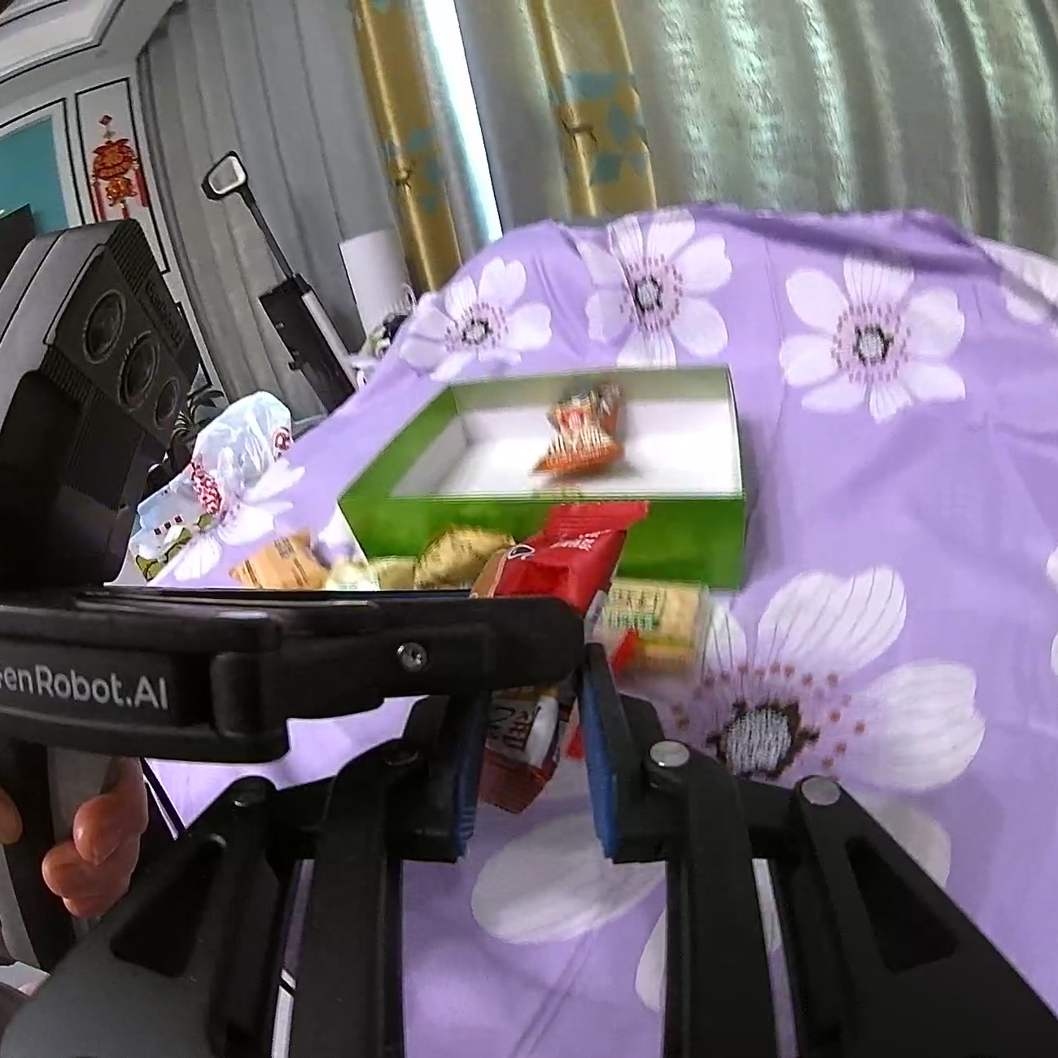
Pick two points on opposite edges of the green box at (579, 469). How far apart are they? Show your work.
Actual size ~ 29.2 cm
Edge pixels: (377, 457), (743, 479)
Size in the image = sqrt((743 - 377)**2 + (479 - 457)**2) = 367 px
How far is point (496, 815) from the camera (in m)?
0.201
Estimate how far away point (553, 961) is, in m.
0.141
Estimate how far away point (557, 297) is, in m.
0.681
